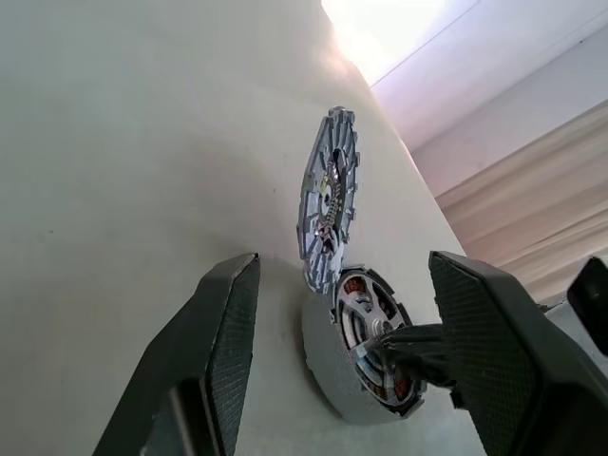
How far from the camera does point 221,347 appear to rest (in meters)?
0.067

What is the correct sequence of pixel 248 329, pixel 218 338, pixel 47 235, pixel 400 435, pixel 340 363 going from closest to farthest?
pixel 218 338
pixel 248 329
pixel 47 235
pixel 340 363
pixel 400 435

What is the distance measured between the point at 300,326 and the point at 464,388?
0.479 ft

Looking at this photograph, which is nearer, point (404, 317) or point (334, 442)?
point (334, 442)

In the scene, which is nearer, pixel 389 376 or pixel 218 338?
pixel 218 338

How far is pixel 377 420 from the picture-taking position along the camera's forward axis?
0.202 metres

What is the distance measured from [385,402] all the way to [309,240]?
0.100m

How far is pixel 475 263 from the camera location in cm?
8.7

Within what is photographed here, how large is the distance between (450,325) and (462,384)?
1.4 cm

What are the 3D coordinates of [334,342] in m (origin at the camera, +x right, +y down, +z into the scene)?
(0.014, 0.056, 0.189)

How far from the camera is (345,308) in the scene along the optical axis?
0.692 feet

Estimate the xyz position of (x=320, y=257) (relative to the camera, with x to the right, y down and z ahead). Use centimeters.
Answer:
(0.6, 1.3, 18.0)

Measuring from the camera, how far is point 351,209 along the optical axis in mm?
235

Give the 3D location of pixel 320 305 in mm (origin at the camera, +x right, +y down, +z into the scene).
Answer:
(7, 39, 200)

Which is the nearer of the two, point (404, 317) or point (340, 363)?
point (340, 363)

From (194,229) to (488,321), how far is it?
0.501 ft

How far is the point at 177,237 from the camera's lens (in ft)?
0.589

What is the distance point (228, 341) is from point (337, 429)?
16.5 centimetres

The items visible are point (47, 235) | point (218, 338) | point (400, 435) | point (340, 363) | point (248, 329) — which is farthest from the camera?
point (400, 435)

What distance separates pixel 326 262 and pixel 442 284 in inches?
3.77

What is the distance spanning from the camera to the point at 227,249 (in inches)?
8.06

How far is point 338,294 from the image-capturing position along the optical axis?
0.694 ft

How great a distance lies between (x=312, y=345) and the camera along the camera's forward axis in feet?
0.642
